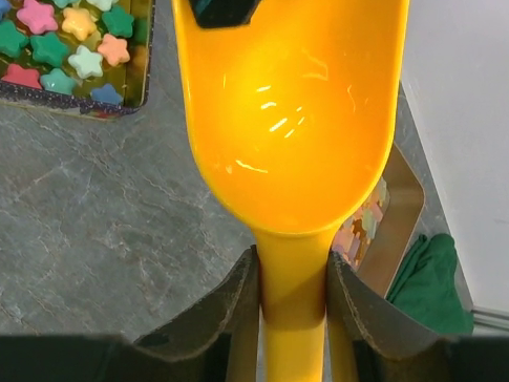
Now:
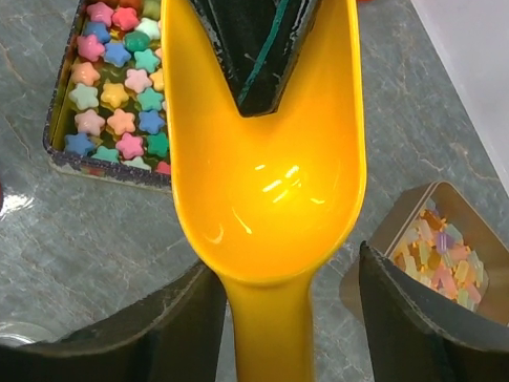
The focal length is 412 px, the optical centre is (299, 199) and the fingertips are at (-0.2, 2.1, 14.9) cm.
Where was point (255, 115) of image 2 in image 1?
[220, 29]
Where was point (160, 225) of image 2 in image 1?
[20, 151]
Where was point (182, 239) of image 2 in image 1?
[55, 169]
